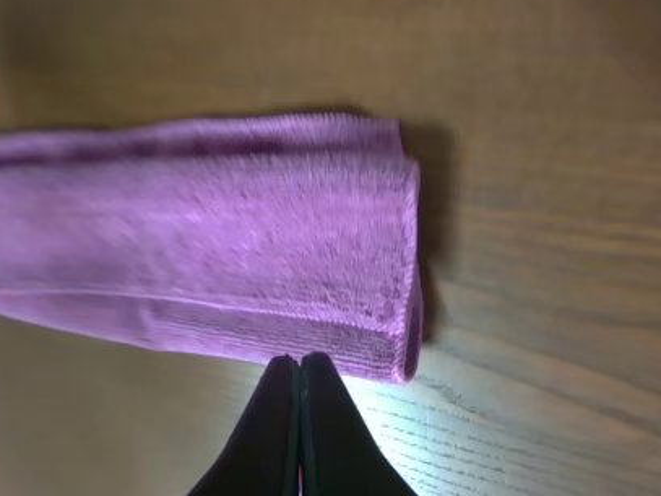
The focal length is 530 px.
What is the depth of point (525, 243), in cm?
21.1
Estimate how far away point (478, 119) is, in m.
0.22
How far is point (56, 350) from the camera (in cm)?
33.2
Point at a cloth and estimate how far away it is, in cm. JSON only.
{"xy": [197, 236], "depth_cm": 26.1}
